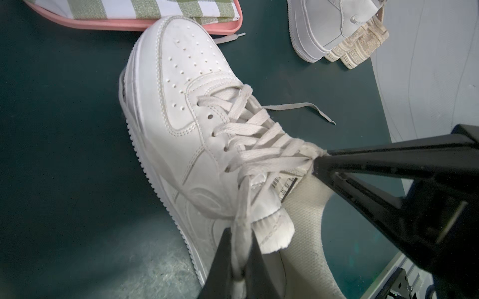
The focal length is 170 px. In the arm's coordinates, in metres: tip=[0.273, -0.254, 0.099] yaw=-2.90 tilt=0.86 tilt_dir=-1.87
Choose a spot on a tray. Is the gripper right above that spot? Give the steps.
Tray: at (130, 24)
Going straight down, the gripper lands at: (193, 218)
Error right in the picture ~ -0.076 m
Error up in the picture ~ 0.169 m
Picture right, in the arm's axes = (cos(yaw), sin(yaw)) = (cos(-2.90), sin(-2.90)) = (-0.971, -0.239)
Picture up, in the arm's axes = (-sin(yaw), cos(yaw)) = (0.239, -0.971)
Move = error right * picture right + error up * picture up = -0.076 * (-0.971, -0.239) + 0.169 * (0.239, -0.971) = (0.114, -0.146) m
Goal = tip + move = (0.273, -0.254) + (0.114, -0.146) = (0.387, -0.400) m
Length of the move = sqrt(0.114**2 + (-0.146)**2) = 0.185 m
Lined up (within 0.02 m)? 0.185 >= 0.02, so no
